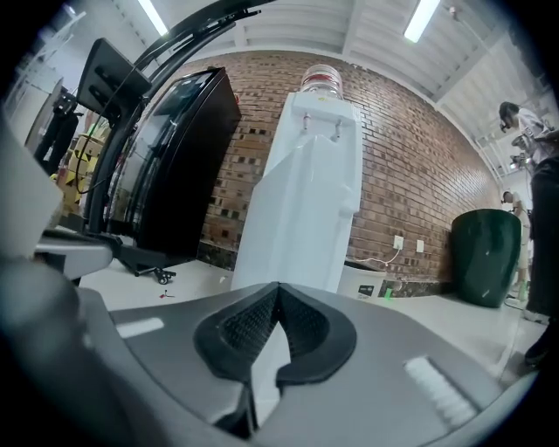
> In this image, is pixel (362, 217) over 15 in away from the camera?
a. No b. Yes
b
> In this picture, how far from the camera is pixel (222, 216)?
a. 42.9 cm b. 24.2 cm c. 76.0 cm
c
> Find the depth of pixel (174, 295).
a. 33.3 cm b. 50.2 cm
a
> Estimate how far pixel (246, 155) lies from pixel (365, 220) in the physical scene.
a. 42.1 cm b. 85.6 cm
b
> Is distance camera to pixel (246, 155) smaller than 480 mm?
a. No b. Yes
a
